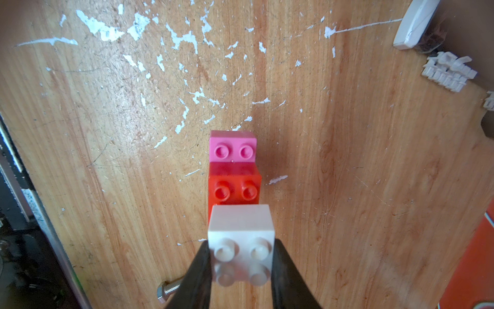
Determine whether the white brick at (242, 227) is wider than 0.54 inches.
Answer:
yes
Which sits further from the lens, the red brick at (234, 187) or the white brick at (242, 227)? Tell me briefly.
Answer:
Looks like the red brick.
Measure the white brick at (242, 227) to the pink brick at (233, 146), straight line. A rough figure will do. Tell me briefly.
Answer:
2 inches or so.
